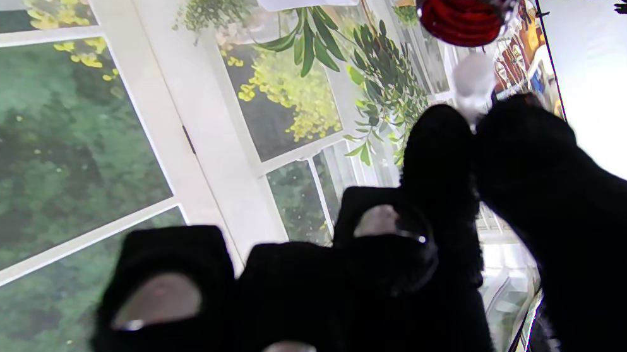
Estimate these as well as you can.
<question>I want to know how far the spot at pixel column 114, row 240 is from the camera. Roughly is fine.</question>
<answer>39cm.</answer>
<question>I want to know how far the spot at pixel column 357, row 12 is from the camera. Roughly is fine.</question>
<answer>70cm.</answer>
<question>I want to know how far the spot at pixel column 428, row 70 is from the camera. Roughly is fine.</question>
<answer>94cm.</answer>
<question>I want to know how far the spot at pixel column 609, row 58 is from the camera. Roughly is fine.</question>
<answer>273cm.</answer>
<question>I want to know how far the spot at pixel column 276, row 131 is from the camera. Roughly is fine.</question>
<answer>54cm.</answer>
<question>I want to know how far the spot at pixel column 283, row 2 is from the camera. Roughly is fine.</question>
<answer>56cm.</answer>
